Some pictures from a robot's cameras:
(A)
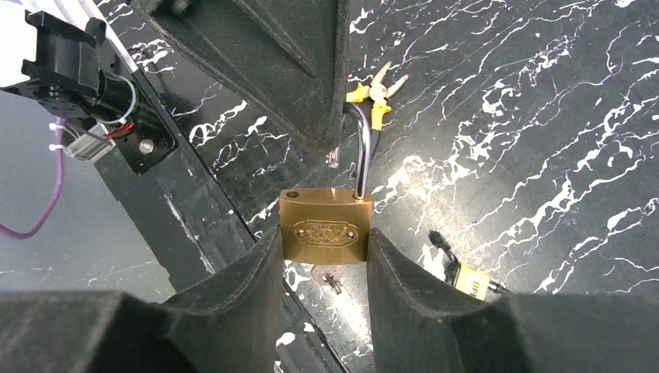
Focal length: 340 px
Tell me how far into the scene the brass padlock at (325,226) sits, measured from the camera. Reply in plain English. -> It's 13.5 centimetres away.
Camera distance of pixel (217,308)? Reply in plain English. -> I'd say 6.1 centimetres.
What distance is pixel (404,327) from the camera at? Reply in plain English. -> Looks like 6.6 centimetres.
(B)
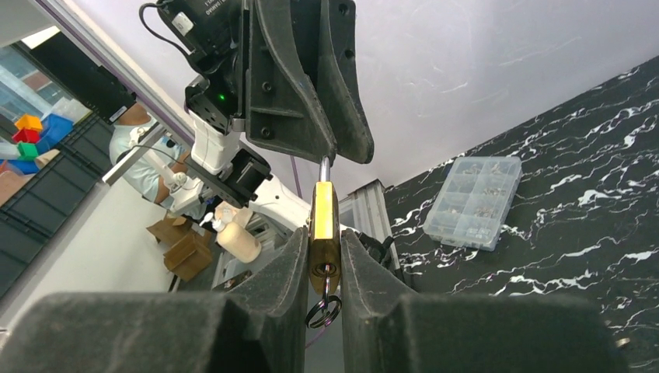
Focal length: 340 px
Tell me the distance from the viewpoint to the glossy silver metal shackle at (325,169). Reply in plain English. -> I'd estimate 16.9 centimetres.
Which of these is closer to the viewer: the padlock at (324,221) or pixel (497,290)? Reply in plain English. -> The padlock at (324,221) sits closer.
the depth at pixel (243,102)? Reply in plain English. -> Close to 24.6 centimetres.
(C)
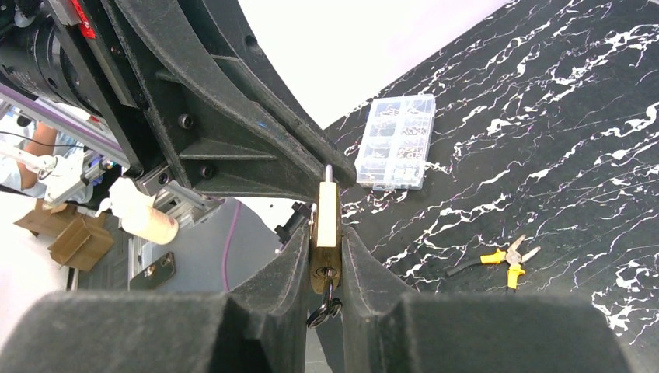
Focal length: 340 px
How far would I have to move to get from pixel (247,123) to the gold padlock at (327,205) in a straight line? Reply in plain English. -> About 4.8 centimetres, straight-line.
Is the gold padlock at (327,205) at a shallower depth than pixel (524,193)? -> Yes
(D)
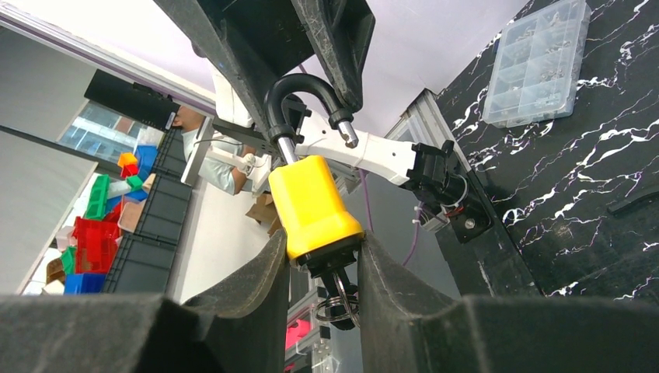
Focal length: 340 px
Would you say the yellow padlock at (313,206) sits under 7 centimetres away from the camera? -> No
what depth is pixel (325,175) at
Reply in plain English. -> Its depth is about 12.5 centimetres.
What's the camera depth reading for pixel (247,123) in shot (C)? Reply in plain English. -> The camera is 13.9 centimetres from pixel (247,123) in shot (C).
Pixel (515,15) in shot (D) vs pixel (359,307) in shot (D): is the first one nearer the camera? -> No
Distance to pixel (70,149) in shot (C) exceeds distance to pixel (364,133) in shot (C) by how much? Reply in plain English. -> About 53.4 centimetres.
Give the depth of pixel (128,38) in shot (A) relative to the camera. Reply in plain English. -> It's 46.0 centimetres away.
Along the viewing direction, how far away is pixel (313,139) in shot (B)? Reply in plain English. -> The camera is 18.8 centimetres from pixel (313,139) in shot (B).
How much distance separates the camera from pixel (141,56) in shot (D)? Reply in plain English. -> 71.2 centimetres, roughly.
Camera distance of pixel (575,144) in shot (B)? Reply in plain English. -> Somewhere near 65.2 centimetres.
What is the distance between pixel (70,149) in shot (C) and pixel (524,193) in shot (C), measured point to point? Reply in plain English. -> Roughly 146.9 centimetres in a straight line.
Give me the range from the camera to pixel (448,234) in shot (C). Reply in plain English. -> 57.5 centimetres from the camera.
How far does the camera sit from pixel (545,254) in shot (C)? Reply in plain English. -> Estimated at 49.6 centimetres.
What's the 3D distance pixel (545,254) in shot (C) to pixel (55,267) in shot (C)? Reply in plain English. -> ~275.0 centimetres
